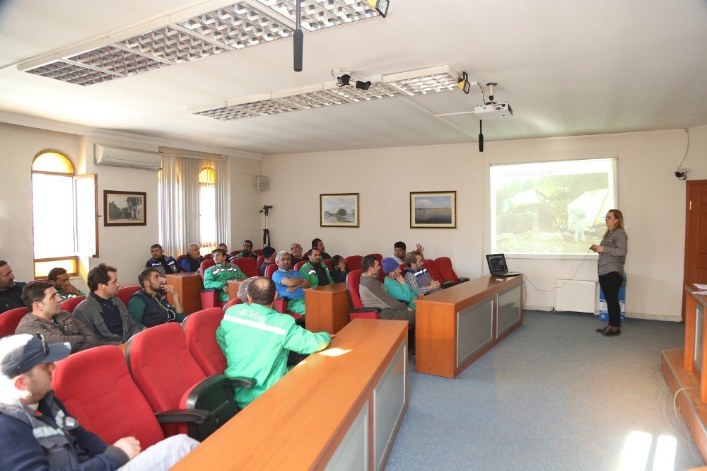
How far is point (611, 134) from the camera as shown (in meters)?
6.86

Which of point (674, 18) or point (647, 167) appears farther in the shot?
point (647, 167)

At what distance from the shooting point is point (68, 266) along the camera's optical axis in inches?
263

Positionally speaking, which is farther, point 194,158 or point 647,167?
point 194,158

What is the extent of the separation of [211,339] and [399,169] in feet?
20.1

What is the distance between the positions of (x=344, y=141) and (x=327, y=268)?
2344mm

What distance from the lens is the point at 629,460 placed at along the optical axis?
2857 mm

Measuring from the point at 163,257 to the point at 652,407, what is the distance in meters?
6.76

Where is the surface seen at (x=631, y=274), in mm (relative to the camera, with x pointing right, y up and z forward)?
(4337, -601, 6812)

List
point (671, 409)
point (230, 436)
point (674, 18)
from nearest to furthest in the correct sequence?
point (230, 436)
point (674, 18)
point (671, 409)

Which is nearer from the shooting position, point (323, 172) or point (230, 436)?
point (230, 436)

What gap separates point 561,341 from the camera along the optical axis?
5555mm

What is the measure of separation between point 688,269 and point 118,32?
7661 mm

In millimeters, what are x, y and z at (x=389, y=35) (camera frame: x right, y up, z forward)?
(258, 1442, 3154)

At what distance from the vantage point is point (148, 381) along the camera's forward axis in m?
2.27

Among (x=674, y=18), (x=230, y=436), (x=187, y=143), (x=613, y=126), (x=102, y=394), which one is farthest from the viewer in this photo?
(x=187, y=143)

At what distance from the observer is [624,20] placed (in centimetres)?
293

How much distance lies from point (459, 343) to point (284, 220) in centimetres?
593

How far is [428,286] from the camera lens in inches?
222

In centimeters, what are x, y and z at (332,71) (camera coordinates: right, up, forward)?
(-19, 147, 392)

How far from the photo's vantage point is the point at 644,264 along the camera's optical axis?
22.1 feet

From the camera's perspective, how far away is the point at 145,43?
322 cm

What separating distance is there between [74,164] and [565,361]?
7244 mm
